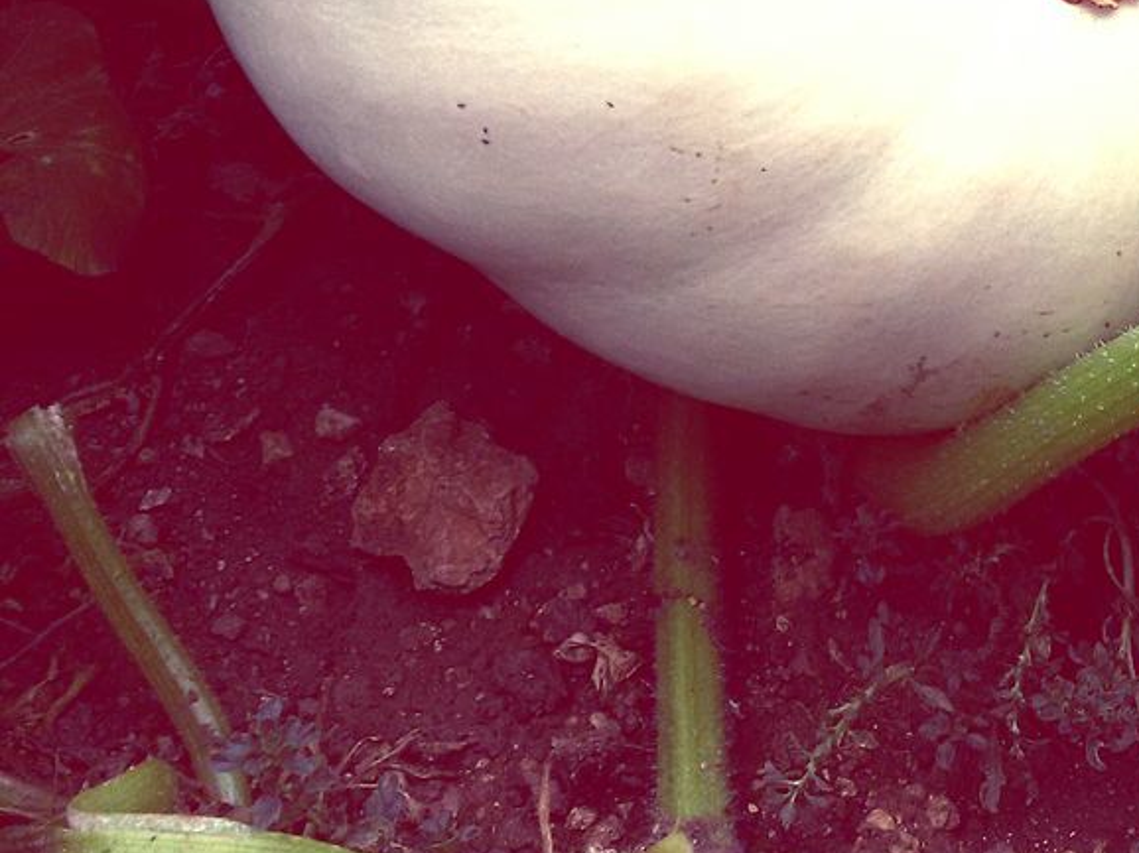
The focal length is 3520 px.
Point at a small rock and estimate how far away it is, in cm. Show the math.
Pixel: (444, 503)
Edge pixels: (361, 552), (497, 446)
Size in the image = sqrt((497 - 361)^2 + (552 - 446)^2) = 172 px
Real size ≈ 4.6 cm
Depth = focal length * real size / size in the image = 3520 * 4.6 / 172 = 94.1 cm
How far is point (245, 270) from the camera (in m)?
0.991
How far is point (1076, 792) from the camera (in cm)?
91.1
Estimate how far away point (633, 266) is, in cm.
83.5
